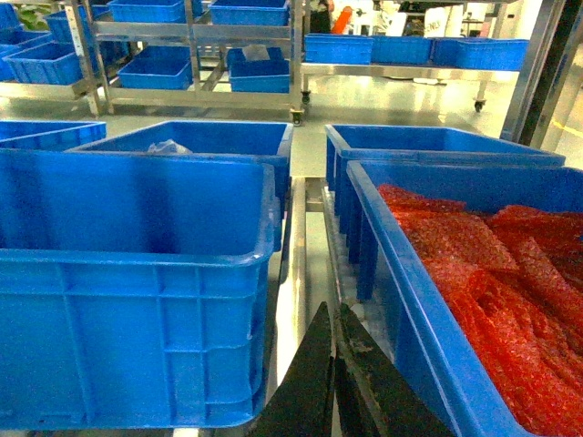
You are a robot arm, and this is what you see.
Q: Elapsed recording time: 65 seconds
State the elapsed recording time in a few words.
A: 65 seconds
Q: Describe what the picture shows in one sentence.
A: Large blue plastic bins, one holding red mesh material, stand in front of metal shelves with more blue bins, with a dark gripper visible at the bottom.
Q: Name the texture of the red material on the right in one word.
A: Mesh
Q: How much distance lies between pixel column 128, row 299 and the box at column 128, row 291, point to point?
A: 0.3 inches
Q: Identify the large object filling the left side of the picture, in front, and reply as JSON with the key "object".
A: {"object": "blue plastic bin"}
